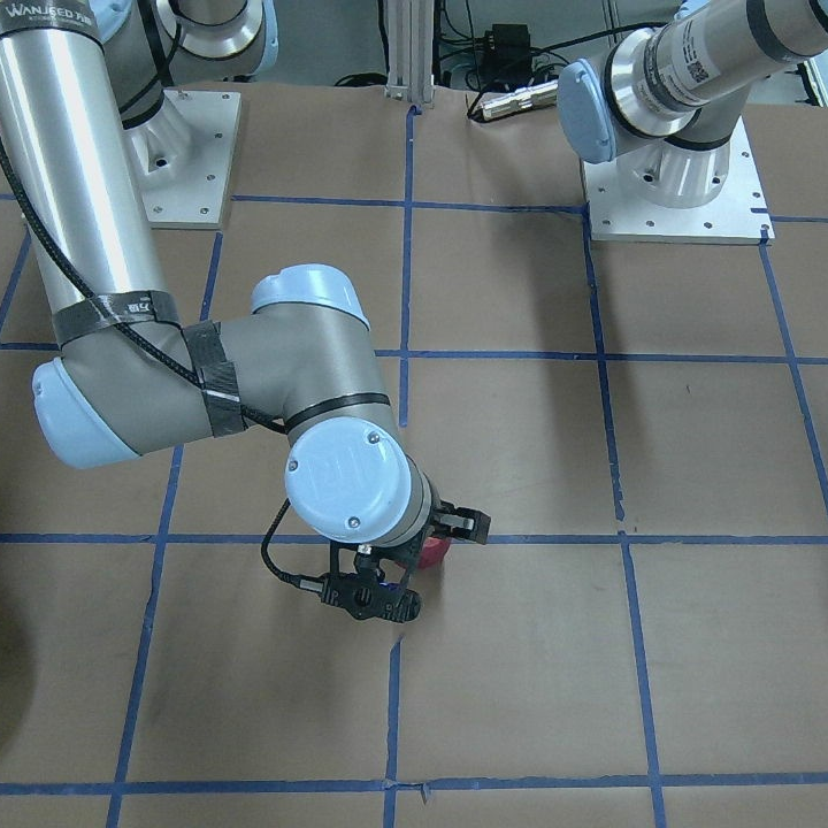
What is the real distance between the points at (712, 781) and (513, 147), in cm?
84.4
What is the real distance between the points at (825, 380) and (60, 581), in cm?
89.5
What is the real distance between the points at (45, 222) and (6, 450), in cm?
46.3
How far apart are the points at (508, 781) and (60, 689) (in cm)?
43.5
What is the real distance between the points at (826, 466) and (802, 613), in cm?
18.2
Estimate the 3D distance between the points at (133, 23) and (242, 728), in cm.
77.4
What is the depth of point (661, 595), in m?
0.83
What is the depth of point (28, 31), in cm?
51.2
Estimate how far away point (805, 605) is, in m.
0.84
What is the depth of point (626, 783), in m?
0.74
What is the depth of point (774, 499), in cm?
90.1
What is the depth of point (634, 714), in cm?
77.4
